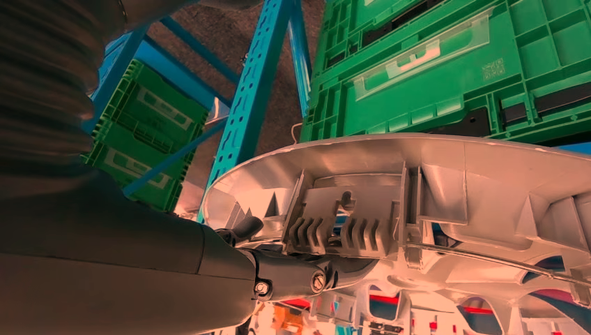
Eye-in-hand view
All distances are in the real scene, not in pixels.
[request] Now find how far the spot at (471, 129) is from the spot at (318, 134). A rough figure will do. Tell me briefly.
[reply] Estimated: 231 millimeters.
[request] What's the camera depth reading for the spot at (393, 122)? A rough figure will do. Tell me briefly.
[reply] Close to 383 millimeters.
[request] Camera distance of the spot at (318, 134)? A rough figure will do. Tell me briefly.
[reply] Roughly 487 millimeters.
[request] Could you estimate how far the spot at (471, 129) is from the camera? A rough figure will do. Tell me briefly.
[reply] 305 millimeters, roughly.
